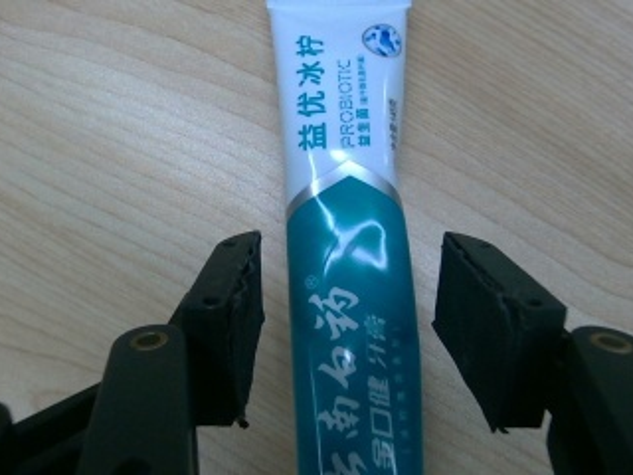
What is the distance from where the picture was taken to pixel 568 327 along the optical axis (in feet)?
0.42

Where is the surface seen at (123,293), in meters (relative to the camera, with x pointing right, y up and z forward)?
(-0.059, -0.017, 0.132)

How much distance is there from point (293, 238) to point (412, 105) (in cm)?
6.1

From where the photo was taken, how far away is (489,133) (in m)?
0.14

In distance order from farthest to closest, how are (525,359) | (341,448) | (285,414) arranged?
(285,414) > (341,448) > (525,359)

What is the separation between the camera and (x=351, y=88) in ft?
0.40

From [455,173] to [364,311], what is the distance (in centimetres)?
5.7

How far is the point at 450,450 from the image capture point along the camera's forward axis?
4.94 inches

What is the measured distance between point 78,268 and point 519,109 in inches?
5.88

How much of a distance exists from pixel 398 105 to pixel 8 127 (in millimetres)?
127

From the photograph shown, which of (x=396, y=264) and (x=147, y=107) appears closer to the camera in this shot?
(x=396, y=264)

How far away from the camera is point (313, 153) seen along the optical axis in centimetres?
11.9

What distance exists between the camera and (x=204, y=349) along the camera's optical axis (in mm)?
70

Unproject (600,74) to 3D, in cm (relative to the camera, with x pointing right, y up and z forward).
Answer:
(9.3, 5.4, 14.1)

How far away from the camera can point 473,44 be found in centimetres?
14.3

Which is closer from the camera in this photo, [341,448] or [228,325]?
[228,325]

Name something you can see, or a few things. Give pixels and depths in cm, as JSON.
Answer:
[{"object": "toothpaste tube", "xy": [349, 268], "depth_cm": 11.1}]

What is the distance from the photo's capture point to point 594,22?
0.471ft
